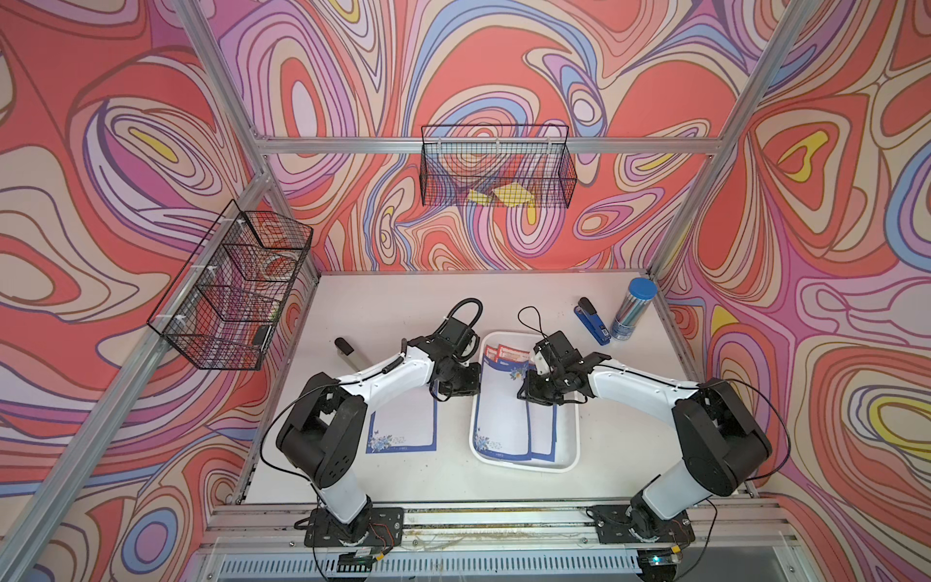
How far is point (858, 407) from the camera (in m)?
0.61
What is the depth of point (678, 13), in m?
0.74
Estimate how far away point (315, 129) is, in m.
0.90
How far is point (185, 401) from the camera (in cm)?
70.8
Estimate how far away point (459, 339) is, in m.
0.73
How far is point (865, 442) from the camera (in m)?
0.60
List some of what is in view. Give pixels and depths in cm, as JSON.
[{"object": "blue floral stationery sheet", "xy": [400, 424], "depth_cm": 89.6}, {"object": "yellow sticky note", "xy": [511, 194], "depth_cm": 92.6}, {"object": "aluminium frame rail", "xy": [264, 144], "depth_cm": 89.0}, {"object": "blue lidded pen tube", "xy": [641, 290], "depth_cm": 92.6}, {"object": "blue stapler", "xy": [597, 326], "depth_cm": 104.7}]
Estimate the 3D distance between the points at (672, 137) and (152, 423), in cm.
130.3
